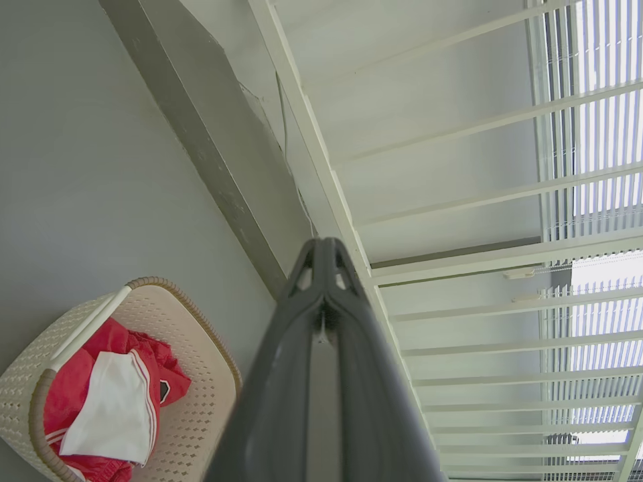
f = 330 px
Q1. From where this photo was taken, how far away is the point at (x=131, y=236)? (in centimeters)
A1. 53.7 cm

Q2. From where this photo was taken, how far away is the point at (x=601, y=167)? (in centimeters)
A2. 76.6 cm

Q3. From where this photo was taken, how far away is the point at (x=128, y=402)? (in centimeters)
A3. 41.3 cm

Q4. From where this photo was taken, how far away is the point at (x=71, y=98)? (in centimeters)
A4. 47.2 cm

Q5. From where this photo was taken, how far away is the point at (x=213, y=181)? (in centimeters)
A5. 72.9 cm

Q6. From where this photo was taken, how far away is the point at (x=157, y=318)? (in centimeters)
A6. 46.8 cm

